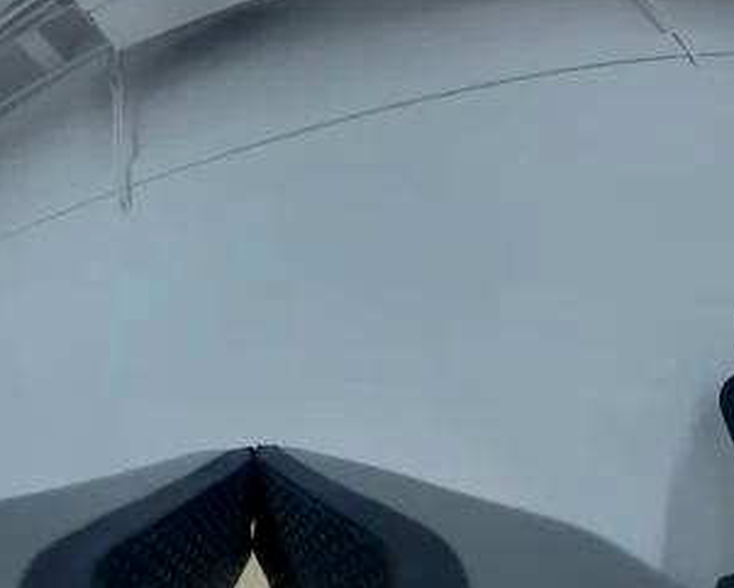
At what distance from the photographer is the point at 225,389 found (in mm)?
1085

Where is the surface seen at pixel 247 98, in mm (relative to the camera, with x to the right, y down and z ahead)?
(-476, -840, 1395)

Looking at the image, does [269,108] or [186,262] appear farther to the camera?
[269,108]

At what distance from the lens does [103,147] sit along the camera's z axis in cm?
139.0

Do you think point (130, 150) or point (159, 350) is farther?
point (130, 150)

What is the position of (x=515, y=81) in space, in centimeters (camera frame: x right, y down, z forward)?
(61.9, -80.5, 134.5)

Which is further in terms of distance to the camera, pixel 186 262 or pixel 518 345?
pixel 186 262

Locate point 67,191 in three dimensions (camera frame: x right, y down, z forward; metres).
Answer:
(-1.401, -0.490, 1.336)

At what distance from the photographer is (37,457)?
1017mm

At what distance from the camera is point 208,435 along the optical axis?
1049mm

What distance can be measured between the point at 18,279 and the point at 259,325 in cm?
127.5

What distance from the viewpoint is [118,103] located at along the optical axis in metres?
1.33

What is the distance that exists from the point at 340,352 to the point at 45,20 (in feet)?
7.04

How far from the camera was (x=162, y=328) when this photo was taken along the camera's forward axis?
1.14 meters

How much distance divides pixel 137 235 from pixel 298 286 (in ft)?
2.33

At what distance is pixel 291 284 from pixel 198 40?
1478 millimetres

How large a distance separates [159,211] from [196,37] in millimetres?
1082

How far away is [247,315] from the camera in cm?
114.7

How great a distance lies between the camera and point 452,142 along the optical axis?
128.2cm

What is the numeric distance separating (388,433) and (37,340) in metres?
1.43

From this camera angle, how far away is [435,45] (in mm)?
1417
